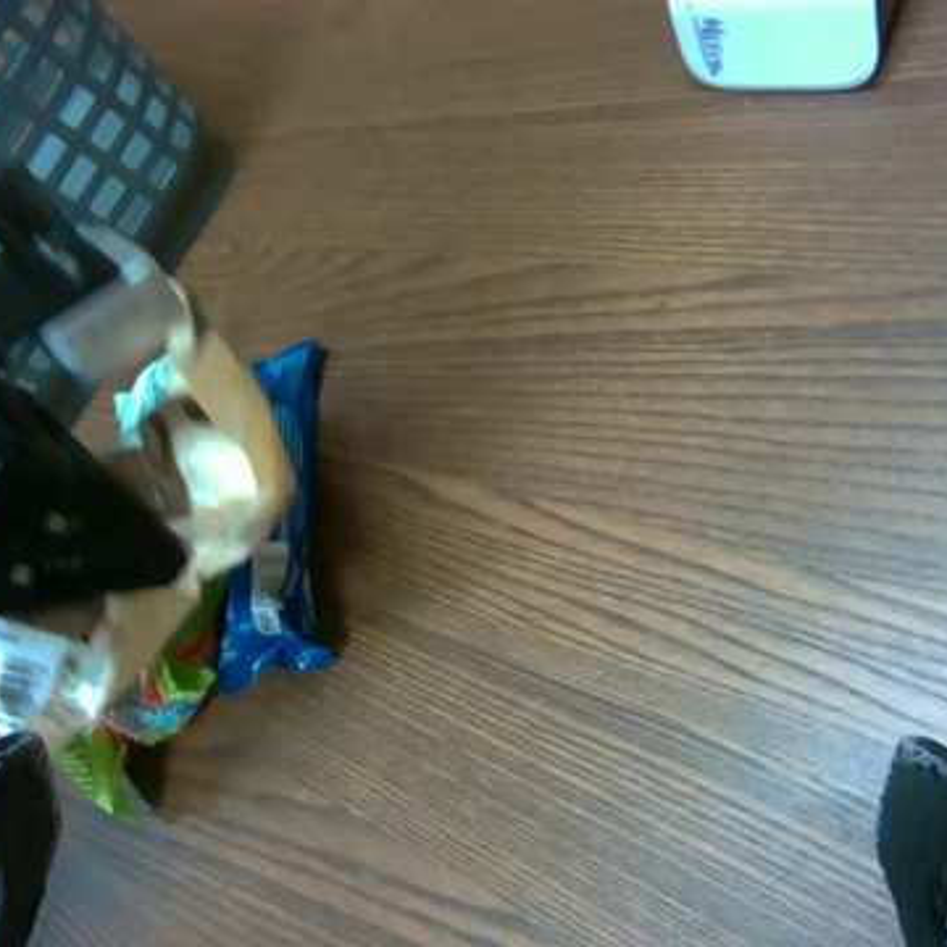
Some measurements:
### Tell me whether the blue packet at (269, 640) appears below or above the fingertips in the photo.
above

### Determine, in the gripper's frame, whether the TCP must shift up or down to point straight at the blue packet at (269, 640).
down

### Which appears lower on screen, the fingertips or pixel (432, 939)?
pixel (432, 939)

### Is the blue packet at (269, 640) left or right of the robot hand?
left

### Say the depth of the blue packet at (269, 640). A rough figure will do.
41 cm

